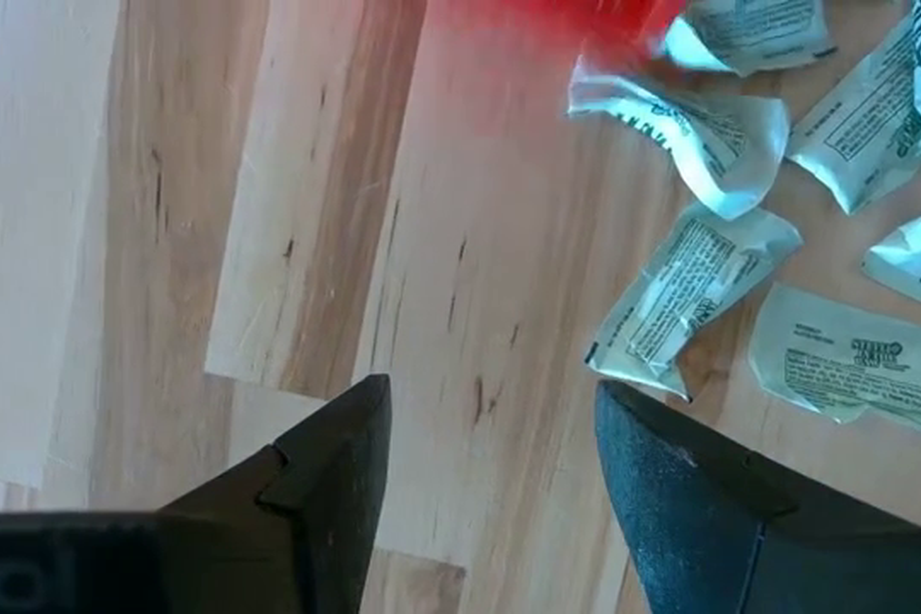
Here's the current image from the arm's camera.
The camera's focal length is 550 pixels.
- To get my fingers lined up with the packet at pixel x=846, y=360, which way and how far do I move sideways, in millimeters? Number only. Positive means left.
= -97
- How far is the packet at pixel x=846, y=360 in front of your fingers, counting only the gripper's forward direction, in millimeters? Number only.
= 39
